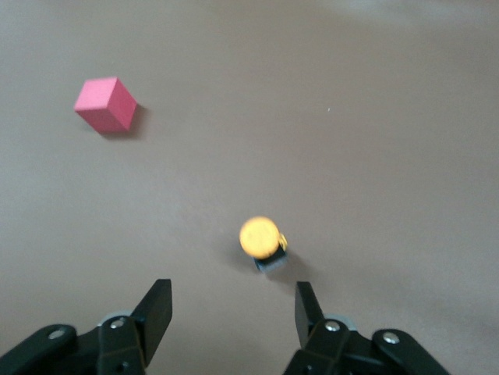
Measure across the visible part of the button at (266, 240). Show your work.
True size ≈ 3.7 cm
Opposite edges: (248, 254), (279, 231)
Size in pixels = sqrt((279 - 248)^2 + (254 - 231)^2) = 39 px
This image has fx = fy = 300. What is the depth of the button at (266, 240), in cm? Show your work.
Distance from the camera = focal length * true size / size in pixels = 300 * 3.7 / 39 = 28.5 cm
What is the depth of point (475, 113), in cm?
38.0
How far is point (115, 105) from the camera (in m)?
0.460
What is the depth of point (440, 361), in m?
0.282
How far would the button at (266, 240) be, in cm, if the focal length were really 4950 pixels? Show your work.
Distance from the camera = focal length * true size / size in pixels = 4950 * 3.7 / 39 = 469.6 cm
